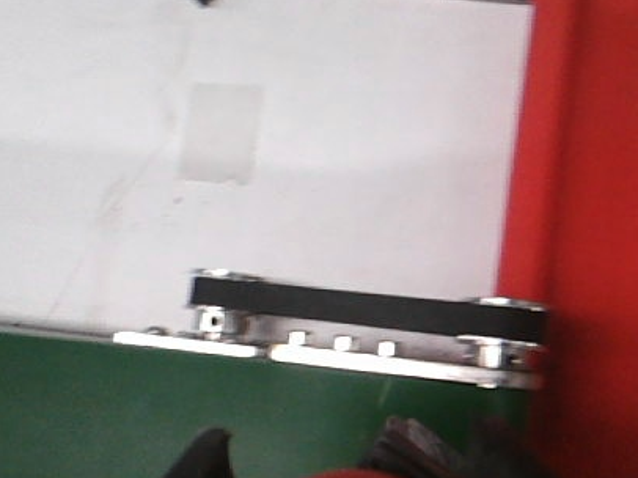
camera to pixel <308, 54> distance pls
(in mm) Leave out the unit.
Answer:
318
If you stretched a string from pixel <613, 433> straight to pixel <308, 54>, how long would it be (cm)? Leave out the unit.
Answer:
18.7
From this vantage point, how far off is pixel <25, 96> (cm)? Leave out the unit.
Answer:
33.0
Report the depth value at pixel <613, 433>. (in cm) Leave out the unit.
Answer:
27.7
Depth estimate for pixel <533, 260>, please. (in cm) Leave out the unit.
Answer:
26.2
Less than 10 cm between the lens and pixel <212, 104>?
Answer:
no
